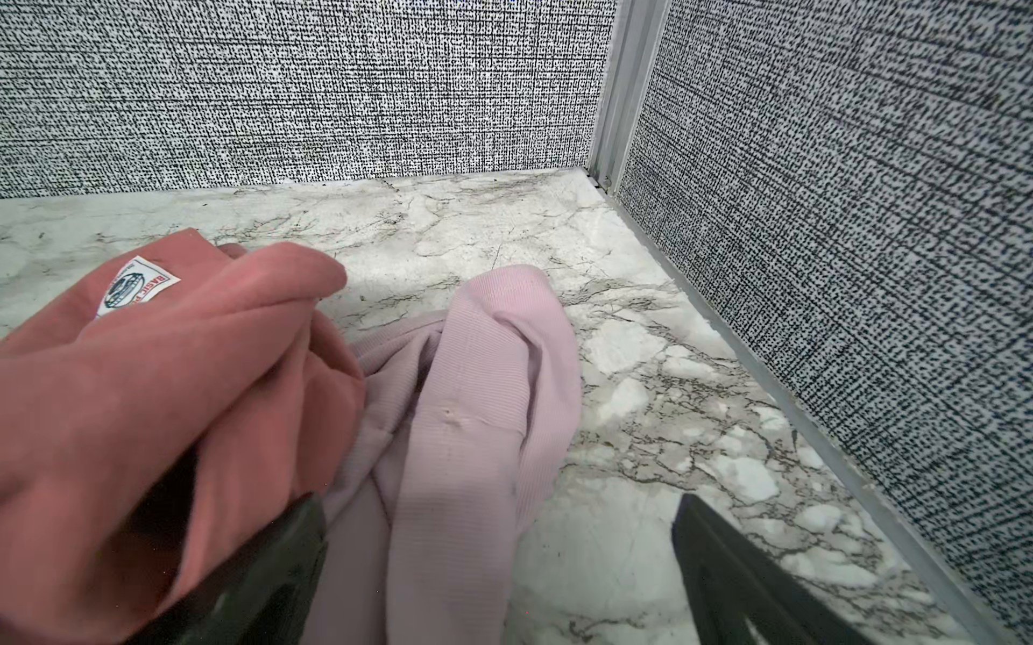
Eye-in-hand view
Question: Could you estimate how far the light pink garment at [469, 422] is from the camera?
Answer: 154 mm

